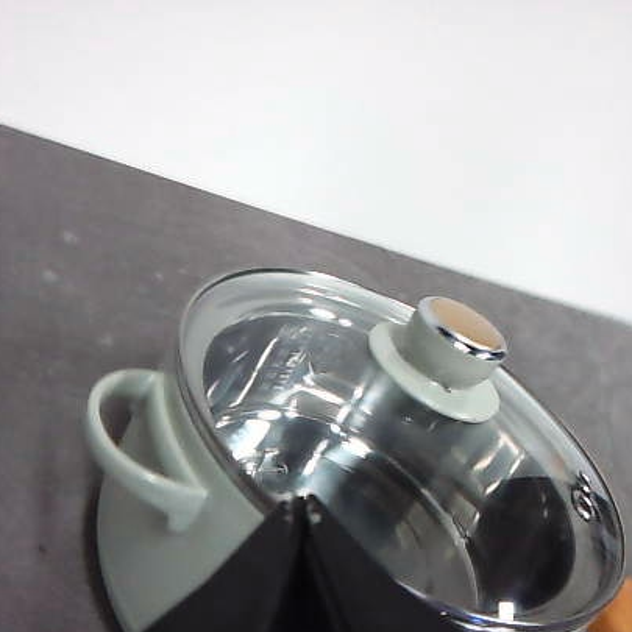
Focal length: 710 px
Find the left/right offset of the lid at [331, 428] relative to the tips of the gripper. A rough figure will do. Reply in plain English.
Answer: The arm's lateral step to align the jaws with the lid is 2 cm to the right.
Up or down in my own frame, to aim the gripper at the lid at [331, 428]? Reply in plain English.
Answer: To aim directly at the lid at [331, 428], the end effector must shift, in its own frame, down.
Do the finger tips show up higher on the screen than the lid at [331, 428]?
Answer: No.
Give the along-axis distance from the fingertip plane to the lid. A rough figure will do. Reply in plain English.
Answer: The approach-axis offset between the TCP and the lid is 30 cm.
